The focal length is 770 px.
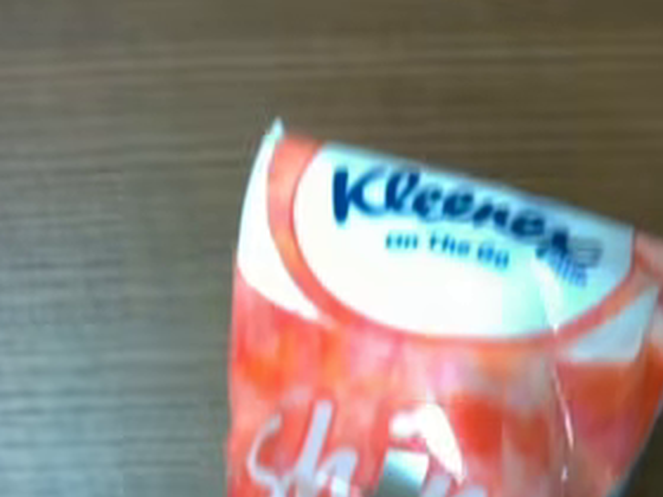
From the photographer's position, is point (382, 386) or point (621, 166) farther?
point (621, 166)

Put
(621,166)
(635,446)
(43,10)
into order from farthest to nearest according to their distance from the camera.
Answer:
(43,10) > (621,166) > (635,446)

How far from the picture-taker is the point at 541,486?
7.0cm

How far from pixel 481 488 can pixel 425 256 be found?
0.024m

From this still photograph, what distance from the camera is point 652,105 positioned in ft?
0.389

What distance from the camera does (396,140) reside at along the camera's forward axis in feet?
0.402

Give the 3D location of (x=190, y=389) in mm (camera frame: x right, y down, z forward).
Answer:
(-20, 21, 115)

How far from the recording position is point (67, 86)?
0.436ft

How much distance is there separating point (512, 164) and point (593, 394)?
5.3 centimetres

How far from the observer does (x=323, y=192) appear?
8.5cm

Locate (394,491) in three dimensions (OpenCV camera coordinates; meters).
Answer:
(0.006, 0.023, 0.071)

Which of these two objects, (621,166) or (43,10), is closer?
(621,166)

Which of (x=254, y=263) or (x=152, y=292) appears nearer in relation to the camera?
(x=254, y=263)

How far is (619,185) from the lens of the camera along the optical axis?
4.54 inches

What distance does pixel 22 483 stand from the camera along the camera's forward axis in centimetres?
11.5

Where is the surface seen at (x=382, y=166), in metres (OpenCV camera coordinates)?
(0.006, -0.009, 0.085)

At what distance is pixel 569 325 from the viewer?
0.075 metres

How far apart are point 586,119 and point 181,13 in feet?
0.227

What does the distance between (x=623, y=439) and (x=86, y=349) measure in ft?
0.263

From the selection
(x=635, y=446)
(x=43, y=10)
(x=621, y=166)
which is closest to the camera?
(x=635, y=446)

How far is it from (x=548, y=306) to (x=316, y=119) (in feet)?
0.201

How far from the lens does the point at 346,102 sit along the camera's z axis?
0.126 meters

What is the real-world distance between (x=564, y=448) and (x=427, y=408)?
1.4cm
